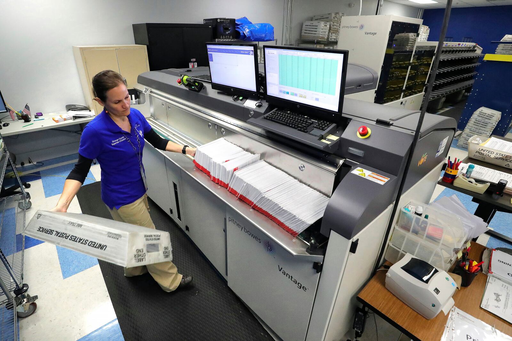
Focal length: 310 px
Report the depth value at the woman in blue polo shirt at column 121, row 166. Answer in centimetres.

Looks like 196.2 cm.

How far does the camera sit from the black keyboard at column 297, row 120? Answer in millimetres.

It's about 1787 mm away.

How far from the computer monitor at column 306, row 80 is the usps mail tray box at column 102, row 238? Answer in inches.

Looks like 49.8 in.

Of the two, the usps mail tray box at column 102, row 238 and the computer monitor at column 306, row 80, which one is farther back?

The computer monitor sits farther back.

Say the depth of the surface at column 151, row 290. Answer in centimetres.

Somewhere near 243.0 cm.

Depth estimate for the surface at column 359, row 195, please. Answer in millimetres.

Estimated at 1407 mm.

